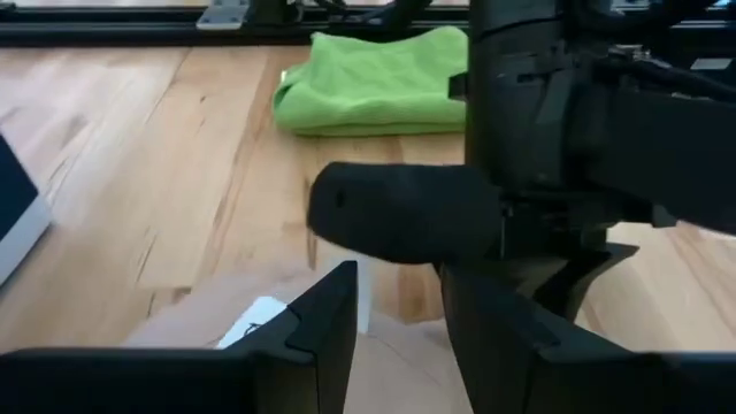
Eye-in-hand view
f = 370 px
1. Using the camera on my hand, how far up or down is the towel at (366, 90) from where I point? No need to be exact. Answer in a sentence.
Relative to where the jaws point in the wrist view, the towel is 43mm up.
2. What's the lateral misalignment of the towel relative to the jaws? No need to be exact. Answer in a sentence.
Taken left-right from the claw, the towel is located 16mm to the left.
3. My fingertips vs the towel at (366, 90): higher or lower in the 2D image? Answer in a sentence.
The fingertips are lower in the 2D image.
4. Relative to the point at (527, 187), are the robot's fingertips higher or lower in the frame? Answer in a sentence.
The robot's fingertips are lower in the frame.
